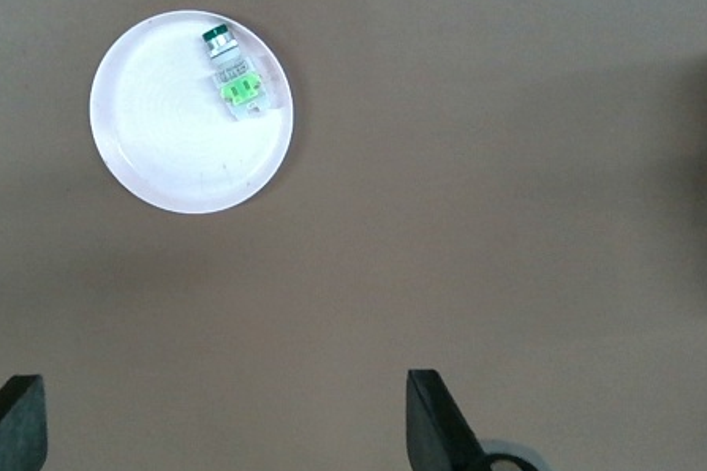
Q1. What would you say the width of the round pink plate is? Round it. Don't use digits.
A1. Nineteen centimetres

